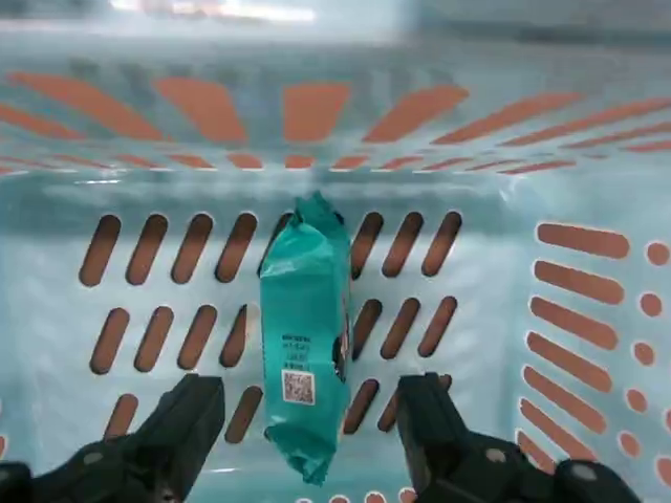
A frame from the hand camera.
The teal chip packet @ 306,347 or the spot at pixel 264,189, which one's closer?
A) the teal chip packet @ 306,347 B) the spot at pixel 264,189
A)
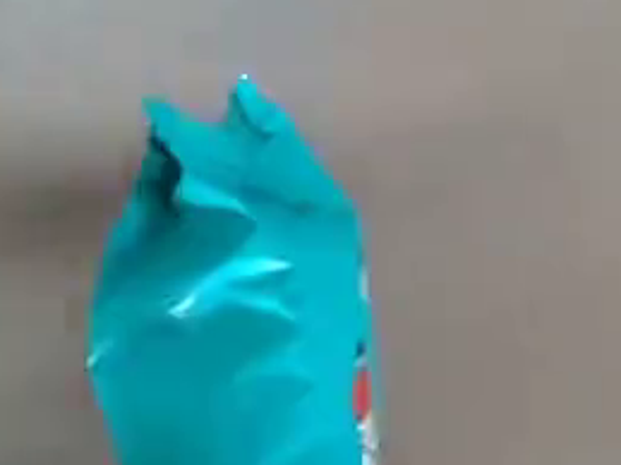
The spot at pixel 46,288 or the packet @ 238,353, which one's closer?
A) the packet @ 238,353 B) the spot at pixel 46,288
A)
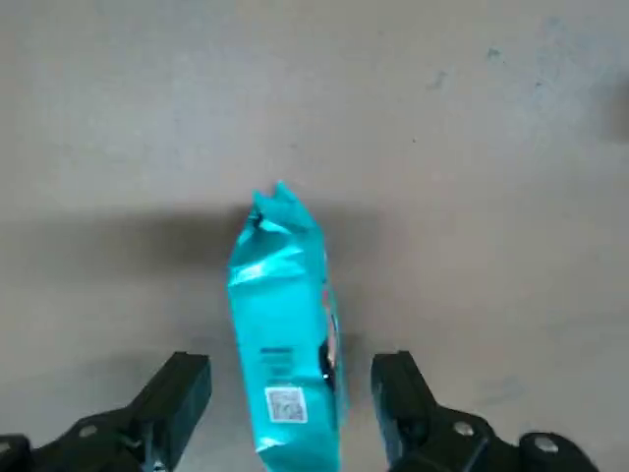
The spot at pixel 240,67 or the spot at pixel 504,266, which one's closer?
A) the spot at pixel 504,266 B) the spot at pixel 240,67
B)
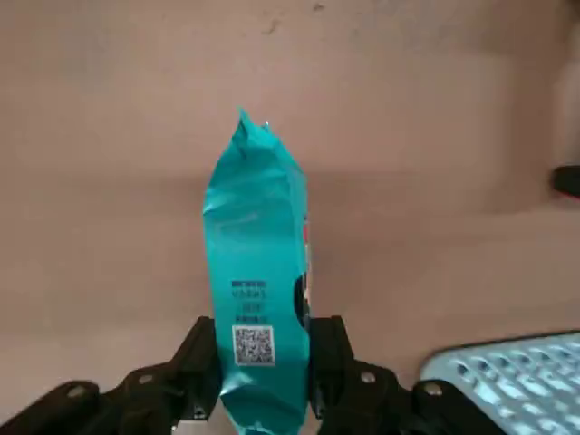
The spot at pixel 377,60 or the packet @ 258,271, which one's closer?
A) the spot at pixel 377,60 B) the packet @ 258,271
B)
